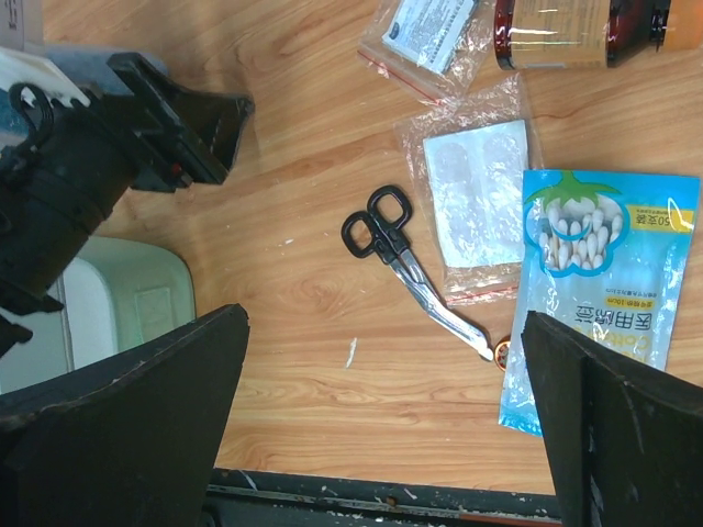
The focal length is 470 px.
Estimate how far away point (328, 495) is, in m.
0.429
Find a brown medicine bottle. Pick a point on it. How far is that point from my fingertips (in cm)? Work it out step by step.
Where the fingertips would meet: at (382, 318), depth ≈ 14.9 cm
Brown medicine bottle: at (553, 33), depth ≈ 23.8 cm
Forward = object depth - fingertip depth = 23.8 - 14.9 = 8.9 cm
Right of the fingertips ≈ 8.3 cm
Down from the fingertips ≈ -13.4 cm
Total distance = sqrt(forward^2 + right^2 + down^2) = sqrt(8.9^2 + 8.3^2 + (-13.4)^2) = 18.1 cm
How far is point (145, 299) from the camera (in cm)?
41.0
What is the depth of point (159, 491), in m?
0.096
